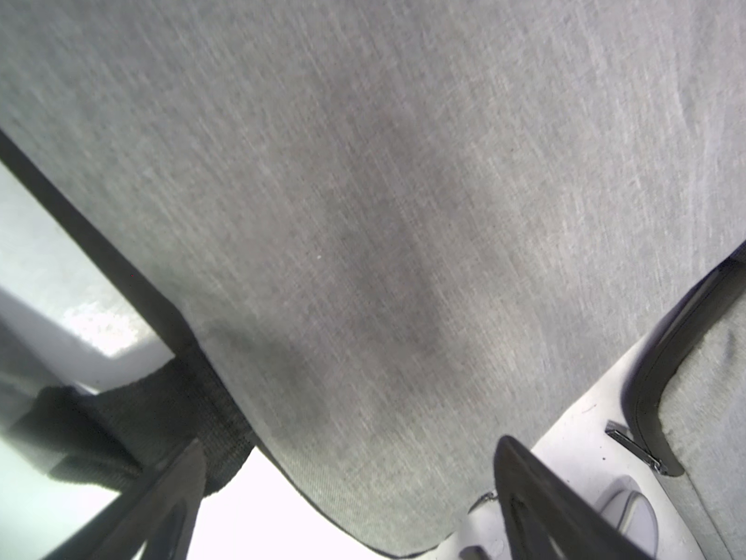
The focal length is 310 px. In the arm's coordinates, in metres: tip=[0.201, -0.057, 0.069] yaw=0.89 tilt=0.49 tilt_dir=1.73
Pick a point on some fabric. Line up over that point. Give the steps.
Fabric: at (418, 199)
Spot straight below the gripper: (325, 393)
Offset right in the picture ≈ 0.034 m
Offset up in the picture ≈ 0.075 m
Picture right, in the arm's axes = (cos(yaw), sin(yaw)) = (cos(0.89), sin(0.89)) = (0.629, 0.777)
Picture up, in the arm's axes = (-sin(yaw), cos(yaw)) = (-0.777, 0.629)
Move = offset right × picture right + offset up × picture up = 0.034 × (0.629, 0.777) + 0.075 × (-0.777, 0.629) = (-0.037, 0.074) m
Goal = tip + move = (0.201, -0.057) + (-0.037, 0.074) = (0.164, 0.017) m
Distance to move = √((-0.037)² + 0.074²) = 0.083 m
Lined up to begin with (within 0.02 m)? 0.083 ≥ 0.02, so no
